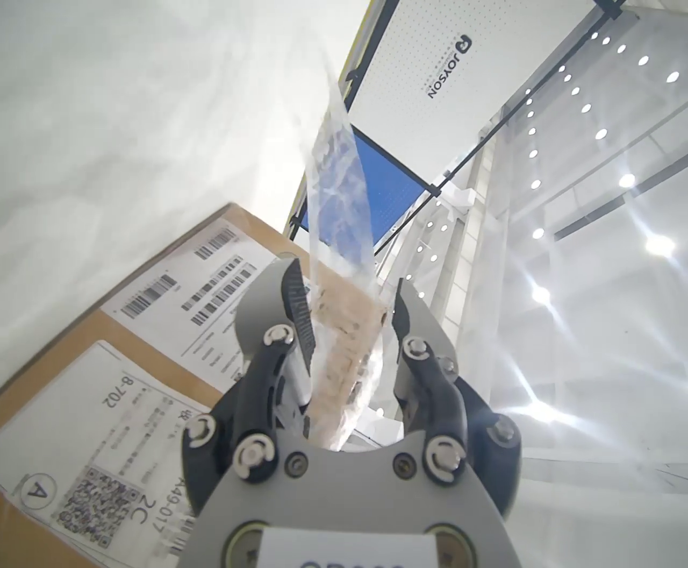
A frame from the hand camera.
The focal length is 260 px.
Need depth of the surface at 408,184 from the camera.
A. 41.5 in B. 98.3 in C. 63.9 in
B
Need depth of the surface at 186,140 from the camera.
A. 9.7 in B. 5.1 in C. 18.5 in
B
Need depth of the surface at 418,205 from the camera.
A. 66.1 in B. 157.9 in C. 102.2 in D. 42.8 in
C
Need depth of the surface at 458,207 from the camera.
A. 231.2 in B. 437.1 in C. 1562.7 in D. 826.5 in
A
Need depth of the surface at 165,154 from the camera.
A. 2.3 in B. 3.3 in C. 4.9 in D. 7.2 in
C
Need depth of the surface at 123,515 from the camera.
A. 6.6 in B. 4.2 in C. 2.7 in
B
